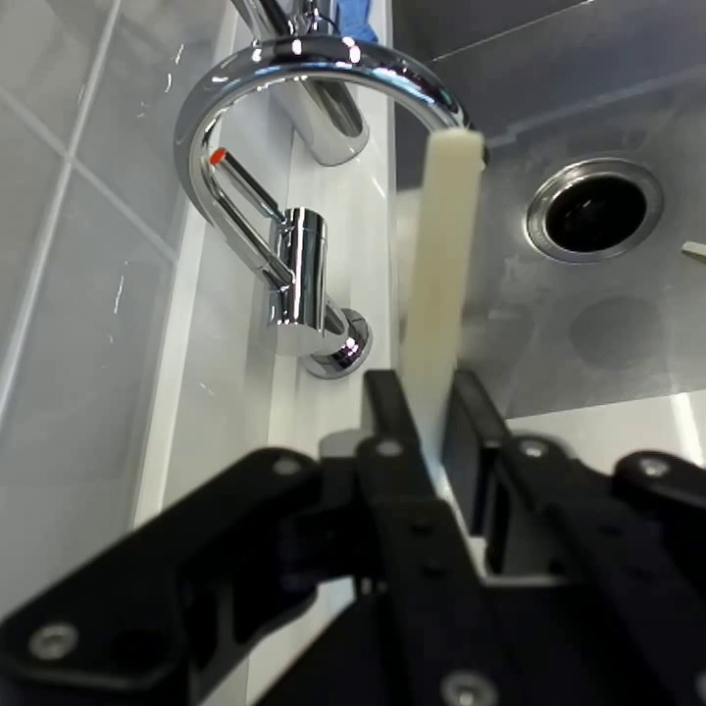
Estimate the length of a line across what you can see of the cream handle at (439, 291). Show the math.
True span: about 1.2 cm
Edge pixels: (410, 287), (464, 295)
Span in pixels = sqrt((464 - 410)^2 + (295 - 287)^2) = 55 px
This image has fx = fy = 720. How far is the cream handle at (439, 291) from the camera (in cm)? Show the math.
Distance from the camera = focal length * true span / span in pixels = 720 * 1.2 / 55 = 15.7 cm
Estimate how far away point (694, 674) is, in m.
0.07
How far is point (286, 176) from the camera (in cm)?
61.9
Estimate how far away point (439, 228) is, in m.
0.15
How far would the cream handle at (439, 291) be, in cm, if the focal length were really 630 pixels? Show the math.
Distance from the camera = focal length * true span / span in pixels = 630 * 1.2 / 55 = 13.7 cm
